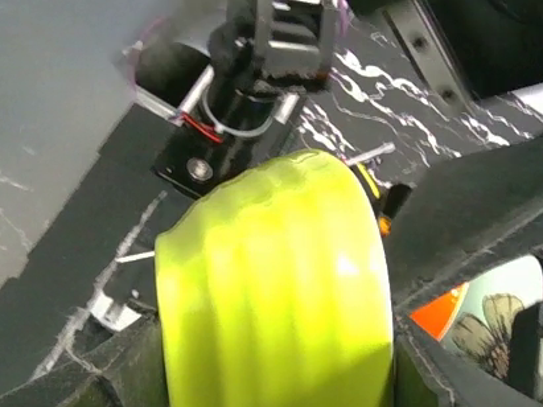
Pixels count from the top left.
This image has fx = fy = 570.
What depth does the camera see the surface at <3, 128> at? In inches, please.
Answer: 18.1 in.
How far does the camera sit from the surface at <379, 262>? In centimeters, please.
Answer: 12.1 cm.
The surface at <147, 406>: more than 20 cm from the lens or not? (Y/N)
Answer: N.
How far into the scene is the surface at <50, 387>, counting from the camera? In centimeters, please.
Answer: 9.1 cm.
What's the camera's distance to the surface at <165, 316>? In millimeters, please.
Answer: 131 mm.
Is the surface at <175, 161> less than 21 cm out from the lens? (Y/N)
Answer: N.
